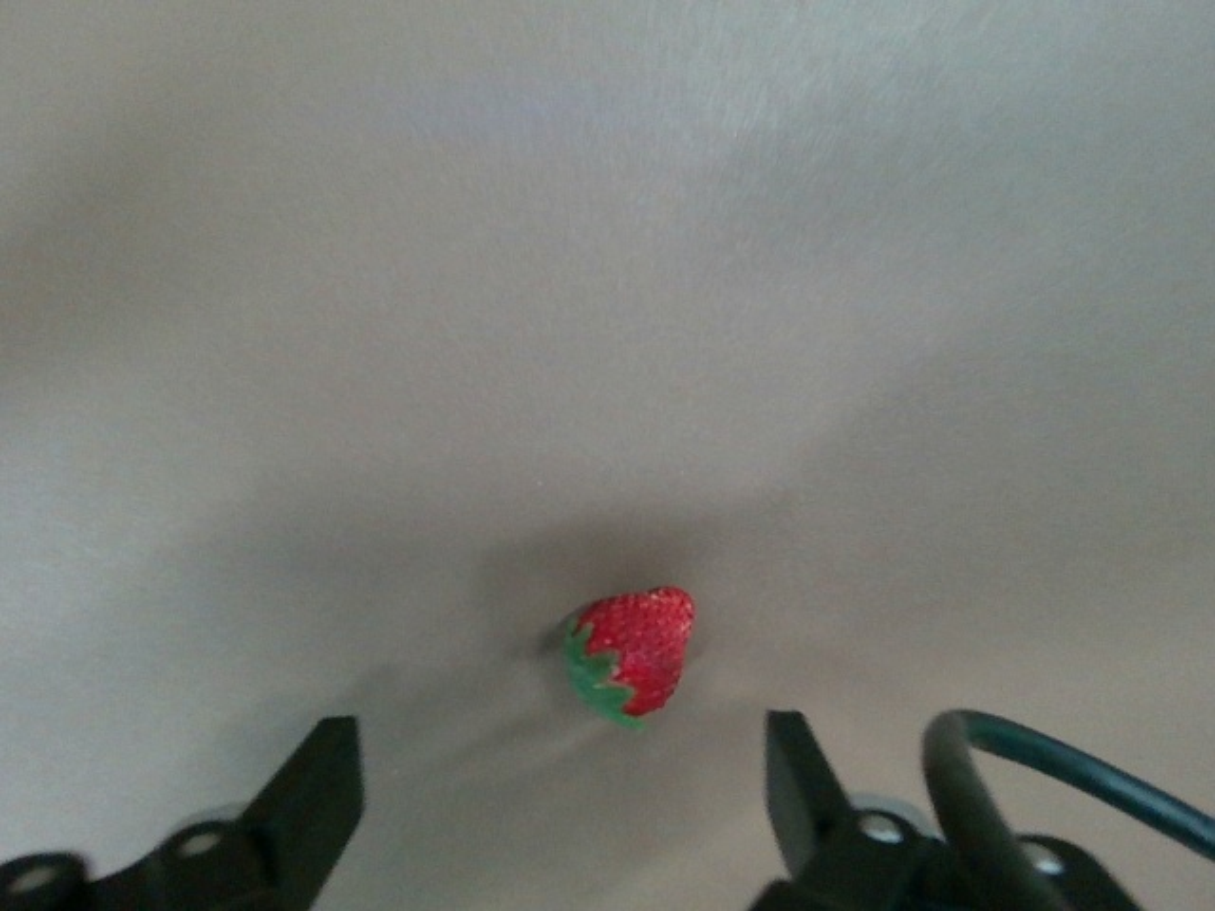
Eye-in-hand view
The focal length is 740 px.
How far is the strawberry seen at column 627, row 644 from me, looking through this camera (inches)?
It's about 7 in away.

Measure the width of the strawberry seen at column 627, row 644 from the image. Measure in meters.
I'd put it at 0.03 m.

